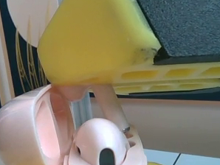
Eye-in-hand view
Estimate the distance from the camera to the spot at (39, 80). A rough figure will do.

Approx. 76cm

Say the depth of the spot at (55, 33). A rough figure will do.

Approx. 8cm

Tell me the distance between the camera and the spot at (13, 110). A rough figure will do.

Approx. 8cm

